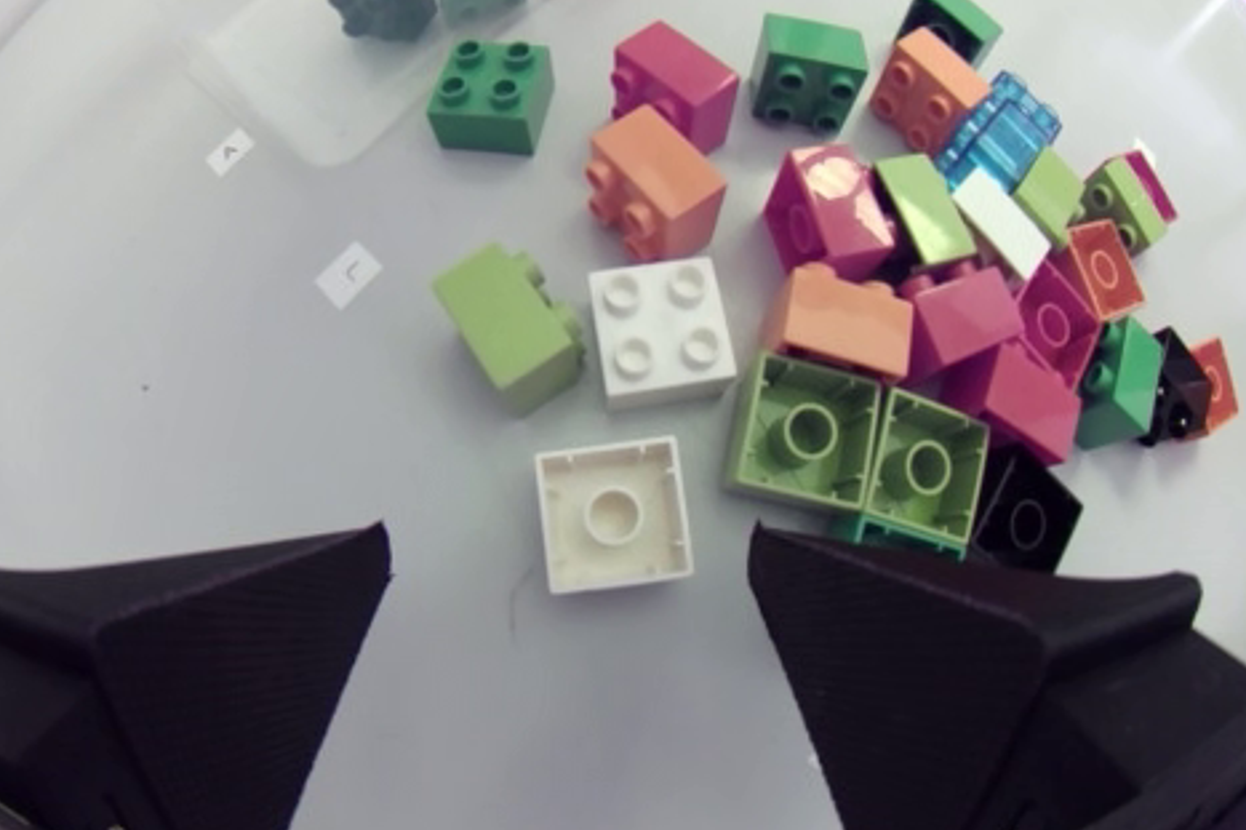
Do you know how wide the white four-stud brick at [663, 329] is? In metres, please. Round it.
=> 0.03 m
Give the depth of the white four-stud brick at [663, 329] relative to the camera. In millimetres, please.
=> 142 mm
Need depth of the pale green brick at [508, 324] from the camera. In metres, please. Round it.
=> 0.13 m
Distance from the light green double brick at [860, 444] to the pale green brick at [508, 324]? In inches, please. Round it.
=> 3 in
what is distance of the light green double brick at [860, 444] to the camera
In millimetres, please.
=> 130 mm
